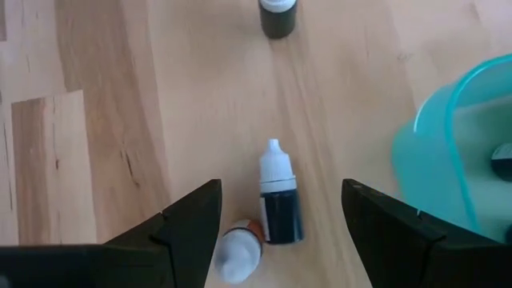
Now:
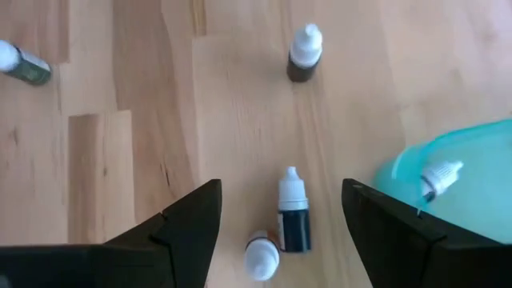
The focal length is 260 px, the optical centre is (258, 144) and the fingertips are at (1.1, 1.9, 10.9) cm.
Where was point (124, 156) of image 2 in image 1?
[78, 144]
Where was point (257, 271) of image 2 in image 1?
[226, 271]
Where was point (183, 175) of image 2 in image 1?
[147, 161]
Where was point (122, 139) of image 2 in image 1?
[73, 125]
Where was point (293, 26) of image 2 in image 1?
out of view
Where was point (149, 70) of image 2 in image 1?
[99, 39]
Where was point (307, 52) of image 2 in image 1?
out of view
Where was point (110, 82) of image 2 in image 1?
[56, 58]
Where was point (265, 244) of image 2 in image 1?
[241, 236]
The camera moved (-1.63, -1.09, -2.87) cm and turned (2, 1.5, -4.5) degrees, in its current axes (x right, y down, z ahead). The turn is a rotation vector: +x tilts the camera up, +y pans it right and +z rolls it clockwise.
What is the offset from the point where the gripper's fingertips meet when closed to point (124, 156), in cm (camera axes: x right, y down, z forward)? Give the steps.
Same point in image 1: (78, 144)
Lens distortion: small
With the camera's turn undone = (78, 144) rotated by (-2, -1.5, 4.5) degrees = (68, 138)
Disparity in x = 68 - 124 = -56 px
Pixels from centre = 68 - 258 = -190 px
Depth = (focal length · move right - pixels from centre · move ahead) / disparity = (260 · (-1.63) - (-190) · (-2.87)) / (-56) = (-423.8 - 545.3) / (-56) = -969.1 / (-56) = 17.3 cm
Right of the camera = (x - centre x) · depth / focal length = (124 - 258) · 17.3 / 260 = -8.9 cm
Down from the camera = (y - centre y) · depth / focal length = (156 - 144) · 17.3 / 260 = 0.8 cm
Offset = (right, down, depth) - fingertips = (-8.9, 0.8, 17.3) - (1.1, 1.9, 10.9) = (-10.0, -1.1, 6.4) cm
Between the fingers? no
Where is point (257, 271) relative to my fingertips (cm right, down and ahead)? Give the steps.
Same point in image 1: (226, 271)
Lens distortion: small
With the camera's turn undone = (226, 271) rotated by (-2, -1.5, 4.5) degrees = (208, 280)
Disparity in x = 208 - 257 = -49 px
Pixels from centre = 208 - 258 = -50 px
Depth = (focal length · move right - pixels from centre · move ahead) / disparity = (260 · (-1.63) - (-50) · (-2.87)) / (-49) = (-423.8 - 143.5) / (-49) = -567.3 / (-49) = 11.6 cm
Right of the camera = (x - centre x) · depth / focal length = (257 - 258) · 11.6 / 260 = 0.0 cm
Down from the camera = (y - centre y) · depth / focal length = (271 - 144) · 11.6 / 260 = 5.7 cm
Offset = (right, down, depth) - fingertips = (0.0, 5.7, 11.6) - (1.1, 1.9, 10.9) = (-1.1, 3.8, 0.7) cm
Between the fingers? no
